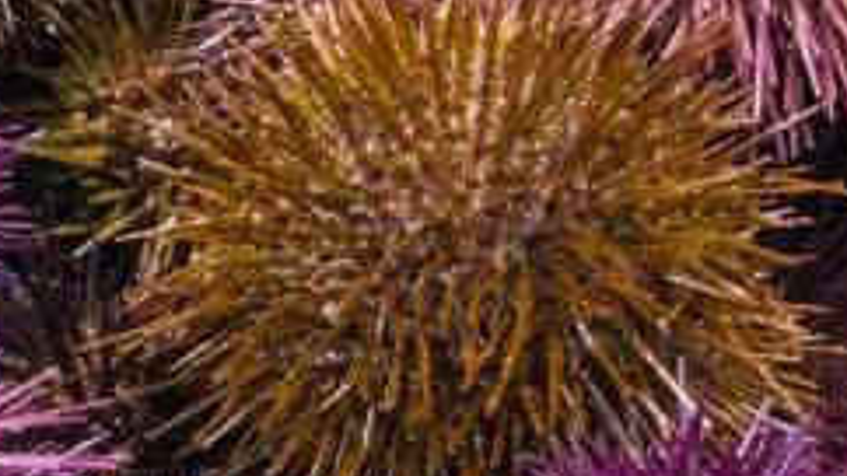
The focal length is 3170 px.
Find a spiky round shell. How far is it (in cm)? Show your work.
Location: (453, 246)
Opposite edges: (138, 295), (782, 218)
Span in the image = sqrt((782 - 138)**2 + (295 - 218)**2) = 649 px
Actual span ~ 7.6 cm
Depth = focal length * actual span / span in the image = 3170 * 7.6 / 649 = 37.1 cm
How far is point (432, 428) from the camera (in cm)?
37.7
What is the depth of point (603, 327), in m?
0.37
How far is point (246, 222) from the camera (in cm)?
37.6
